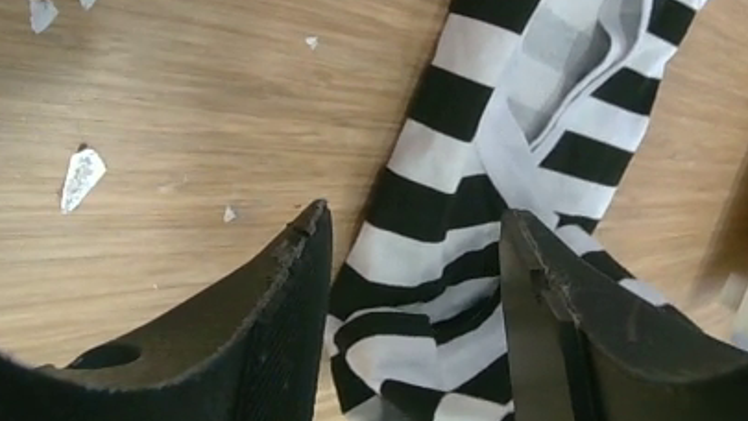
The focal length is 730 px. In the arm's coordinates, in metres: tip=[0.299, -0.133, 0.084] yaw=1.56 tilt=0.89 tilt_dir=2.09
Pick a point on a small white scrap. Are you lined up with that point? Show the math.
Small white scrap: pixel (87, 167)
Where the gripper would land if lowered straight down: (222, 106)
Offset right in the picture ≈ -0.037 m
Offset up in the picture ≈ -0.003 m
Picture right, in the arm's axes = (cos(yaw), sin(yaw)) = (cos(1.56), sin(1.56)) = (0.011, 1.000)
Picture up, in the arm's axes = (-sin(yaw), cos(yaw)) = (-1.000, 0.011)
Move = offset right × picture right + offset up × picture up = -0.037 × (0.011, 1.000) + (-0.003) × (-1.000, 0.011) = (0.003, -0.037) m
New position = tip + move = (0.299, -0.133) + (0.003, -0.037) = (0.302, -0.170) m
Distance to move = √(0.003² + (-0.037)²) = 0.037 m
Lined up (within 0.02 m)? 0.037 ≥ 0.02, so no
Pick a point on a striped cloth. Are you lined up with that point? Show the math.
Striped cloth: pixel (534, 96)
Where the gripper would land if lowered straight down: (222, 106)
Offset right in the picture ≈ 0.141 m
Offset up in the picture ≈ -0.043 m
Picture right, in the arm's axes = (cos(yaw), sin(yaw)) = (cos(1.56), sin(1.56)) = (0.011, 1.000)
Picture up, in the arm's axes = (-sin(yaw), cos(yaw)) = (-1.000, 0.011)
Move = offset right × picture right + offset up × picture up = 0.141 × (0.011, 1.000) + (-0.043) × (-1.000, 0.011) = (0.045, 0.141) m
New position = tip + move = (0.299, -0.133) + (0.045, 0.141) = (0.344, 0.008) m
Distance to move = √(0.045² + 0.141²) = 0.148 m
Lined up (within 0.02 m)? 0.148 ≥ 0.02, so no
